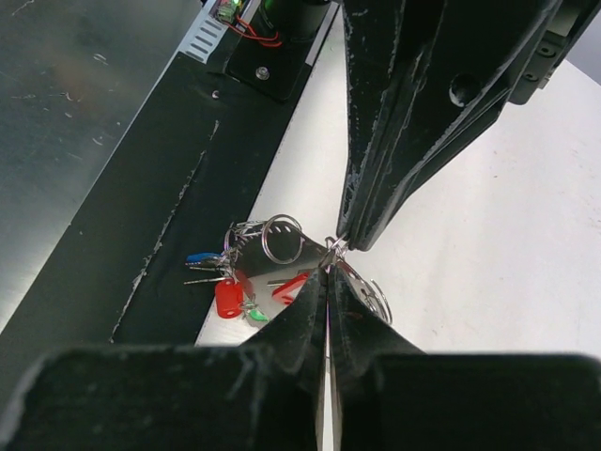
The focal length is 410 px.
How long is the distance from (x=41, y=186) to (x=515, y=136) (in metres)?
0.566

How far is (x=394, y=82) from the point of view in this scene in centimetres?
11.7

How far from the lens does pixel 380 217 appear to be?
0.506 ft

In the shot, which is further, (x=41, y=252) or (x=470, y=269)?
(x=470, y=269)

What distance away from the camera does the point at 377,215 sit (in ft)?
0.504

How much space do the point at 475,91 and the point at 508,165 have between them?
50.1 cm

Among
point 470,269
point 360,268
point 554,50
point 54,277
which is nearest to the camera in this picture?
point 554,50

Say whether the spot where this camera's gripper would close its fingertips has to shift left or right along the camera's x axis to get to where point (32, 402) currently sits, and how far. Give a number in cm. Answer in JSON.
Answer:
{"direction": "left", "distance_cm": 3.1}

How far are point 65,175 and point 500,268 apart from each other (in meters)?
0.474

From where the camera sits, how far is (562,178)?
567mm

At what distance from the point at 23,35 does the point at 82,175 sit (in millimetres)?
135

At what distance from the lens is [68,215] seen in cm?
34.7

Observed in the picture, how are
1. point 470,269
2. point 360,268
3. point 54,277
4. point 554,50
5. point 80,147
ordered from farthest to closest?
point 470,269 → point 360,268 → point 80,147 → point 54,277 → point 554,50

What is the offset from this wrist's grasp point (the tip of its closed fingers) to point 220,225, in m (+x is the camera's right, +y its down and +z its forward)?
(-0.084, -0.019, 0.236)

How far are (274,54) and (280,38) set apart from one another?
2.4 centimetres

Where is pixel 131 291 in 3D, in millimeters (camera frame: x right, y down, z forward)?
(-140, 56, 349)

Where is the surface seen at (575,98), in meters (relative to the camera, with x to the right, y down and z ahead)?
(0.450, -0.209, 0.628)

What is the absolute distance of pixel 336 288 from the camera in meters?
0.119

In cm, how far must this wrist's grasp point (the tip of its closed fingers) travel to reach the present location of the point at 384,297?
28.8

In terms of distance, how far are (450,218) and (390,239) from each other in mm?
93

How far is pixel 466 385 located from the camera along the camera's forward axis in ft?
0.099

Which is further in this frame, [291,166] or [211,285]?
[291,166]

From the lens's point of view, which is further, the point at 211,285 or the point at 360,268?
the point at 360,268

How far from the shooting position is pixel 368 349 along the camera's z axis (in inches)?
3.02

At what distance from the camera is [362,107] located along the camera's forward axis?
12.9 centimetres

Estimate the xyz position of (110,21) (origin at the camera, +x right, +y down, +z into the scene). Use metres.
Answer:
(-0.181, -0.195, 0.401)

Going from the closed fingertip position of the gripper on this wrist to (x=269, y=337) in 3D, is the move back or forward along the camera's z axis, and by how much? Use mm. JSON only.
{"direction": "back", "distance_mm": 64}
